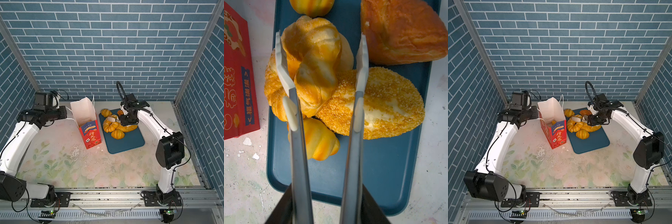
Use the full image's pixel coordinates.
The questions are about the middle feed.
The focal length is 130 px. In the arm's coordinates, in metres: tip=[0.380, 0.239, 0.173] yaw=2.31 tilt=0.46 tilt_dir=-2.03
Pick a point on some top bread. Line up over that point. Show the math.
Top bread: at (314, 63)
Going straight down, the gripper lands at: (322, 188)
Offset right in the picture ≈ -0.020 m
Offset up in the picture ≈ 0.102 m
Picture right, in the arm's axes = (cos(yaw), sin(yaw)) = (cos(2.31), sin(2.31)) = (-0.674, 0.739)
Picture up, in the arm's axes = (-sin(yaw), cos(yaw)) = (-0.739, -0.674)
Move = offset right * picture right + offset up * picture up = -0.020 * (-0.674, 0.739) + 0.102 * (-0.739, -0.674) = (-0.062, -0.084) m
Goal = tip + move = (0.380, 0.239) + (-0.062, -0.084) = (0.318, 0.155) m
Distance to move = sqrt((-0.062)^2 + (-0.084)^2) = 0.104 m
Lined up before moving (within 0.02 m)? 0.104 >= 0.02, so no
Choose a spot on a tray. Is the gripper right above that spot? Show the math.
Tray: at (376, 163)
Going straight down, the gripper lands at: (322, 188)
Offset right in the picture ≈ 0.070 m
Offset up in the picture ≈ -0.039 m (as if seen from straight overhead; perspective puts the point's pixel above the landing spot)
Picture right, in the arm's axes = (cos(yaw), sin(yaw)) = (cos(2.31), sin(2.31)) = (-0.674, 0.739)
Picture up, in the arm's axes = (-sin(yaw), cos(yaw)) = (-0.739, -0.674)
Move = offset right * picture right + offset up * picture up = 0.070 * (-0.674, 0.739) + (-0.039) * (-0.739, -0.674) = (-0.018, 0.078) m
Goal = tip + move = (0.380, 0.239) + (-0.018, 0.078) = (0.362, 0.317) m
Distance to move = sqrt((-0.018)^2 + 0.078^2) = 0.080 m
Lined up (within 0.02 m)? 0.080 >= 0.02, so no
